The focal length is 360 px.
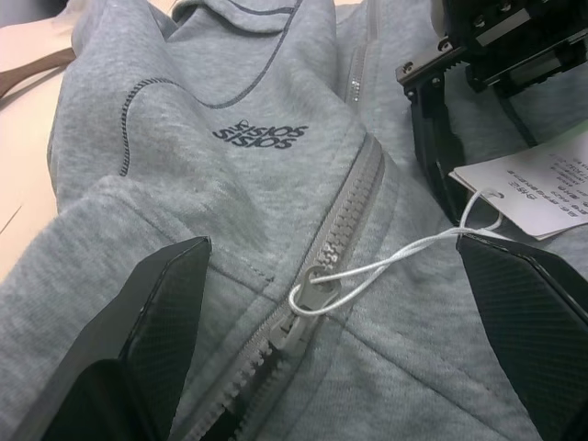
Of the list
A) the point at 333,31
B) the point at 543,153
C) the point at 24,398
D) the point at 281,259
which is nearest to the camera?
the point at 24,398

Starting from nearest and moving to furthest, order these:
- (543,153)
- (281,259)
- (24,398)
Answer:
(24,398) < (281,259) < (543,153)

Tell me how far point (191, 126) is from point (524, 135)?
15.3 cm

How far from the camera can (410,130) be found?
179 millimetres

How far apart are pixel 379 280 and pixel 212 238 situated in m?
0.054

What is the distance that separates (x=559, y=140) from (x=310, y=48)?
0.135 meters

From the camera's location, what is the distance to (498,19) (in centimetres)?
13.4

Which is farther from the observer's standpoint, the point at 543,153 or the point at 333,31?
the point at 333,31

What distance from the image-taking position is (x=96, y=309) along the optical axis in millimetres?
88

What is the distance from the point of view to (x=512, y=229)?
0.137 meters

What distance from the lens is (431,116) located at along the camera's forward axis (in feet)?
0.533

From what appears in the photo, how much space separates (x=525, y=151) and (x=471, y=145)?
22mm

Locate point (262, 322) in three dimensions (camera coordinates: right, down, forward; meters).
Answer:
(-0.009, 0.027, 0.099)

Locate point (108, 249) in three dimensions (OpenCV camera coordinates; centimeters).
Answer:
(-4.6, 0.7, 9.0)

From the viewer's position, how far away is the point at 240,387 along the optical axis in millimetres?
93

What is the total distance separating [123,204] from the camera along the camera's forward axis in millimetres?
92

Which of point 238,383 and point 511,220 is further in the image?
point 511,220

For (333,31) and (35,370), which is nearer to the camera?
(35,370)

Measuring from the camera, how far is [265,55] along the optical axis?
0.757 ft

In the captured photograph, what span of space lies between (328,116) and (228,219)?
0.244 ft

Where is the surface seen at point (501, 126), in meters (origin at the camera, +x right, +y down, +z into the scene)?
(0.100, -0.047, 0.174)

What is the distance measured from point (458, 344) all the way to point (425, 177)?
77mm

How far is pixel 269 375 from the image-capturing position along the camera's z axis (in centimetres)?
9.5
